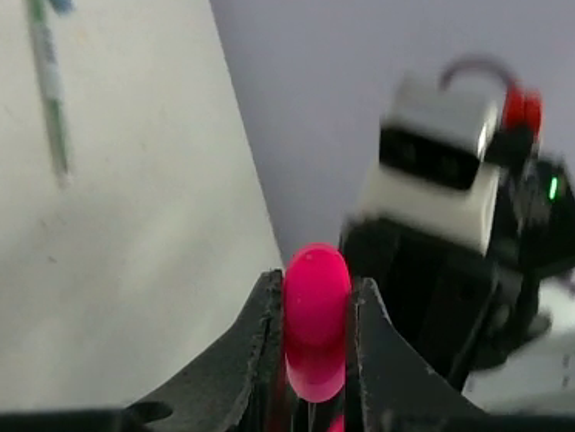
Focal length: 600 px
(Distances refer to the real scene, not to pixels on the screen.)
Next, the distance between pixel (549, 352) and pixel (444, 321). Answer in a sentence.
My estimate is 0.334 m.
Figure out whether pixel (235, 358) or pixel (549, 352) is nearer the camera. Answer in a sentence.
Pixel (235, 358) is the nearer one.
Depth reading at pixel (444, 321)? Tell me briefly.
Around 0.232 m.
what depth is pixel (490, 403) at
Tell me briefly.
Close to 0.554 m.
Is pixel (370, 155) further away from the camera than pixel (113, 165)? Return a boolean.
True
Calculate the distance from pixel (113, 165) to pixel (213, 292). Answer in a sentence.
The distance is about 0.184 m.
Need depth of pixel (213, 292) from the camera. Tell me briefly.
Roughly 0.584 m from the viewpoint.
